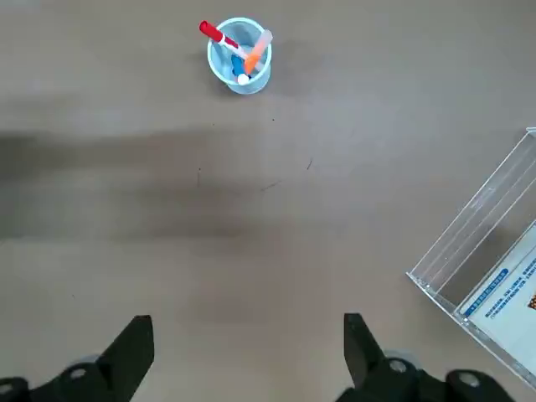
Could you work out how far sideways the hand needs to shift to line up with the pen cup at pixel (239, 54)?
left: 3.5 centimetres
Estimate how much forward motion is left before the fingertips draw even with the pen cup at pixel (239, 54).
approx. 34.4 centimetres
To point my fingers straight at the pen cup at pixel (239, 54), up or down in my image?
up
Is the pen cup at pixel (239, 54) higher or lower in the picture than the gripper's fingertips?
higher
